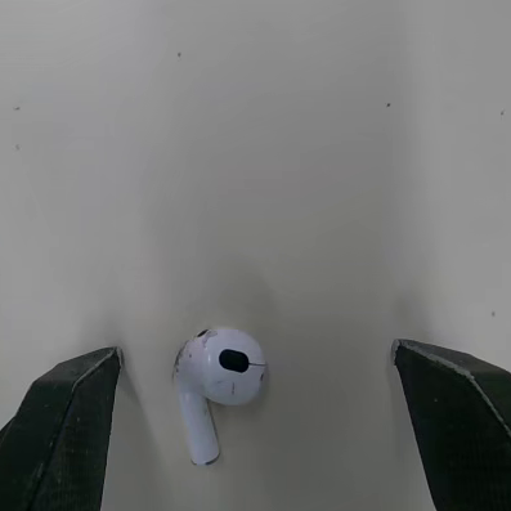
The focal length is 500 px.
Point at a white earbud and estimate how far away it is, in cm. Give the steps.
Location: (219, 366)
Opposite edges: (181, 402), (260, 386)
Size in the image = √((260 - 181)² + (402 - 386)²) = 81 px
True size ≈ 1.7 cm
Depth = focal length · true size / size in the image = 500 · 1.7 / 81 = 10.5 cm
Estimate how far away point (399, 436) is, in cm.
11.0
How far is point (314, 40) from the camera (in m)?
0.095
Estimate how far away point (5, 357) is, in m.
0.104
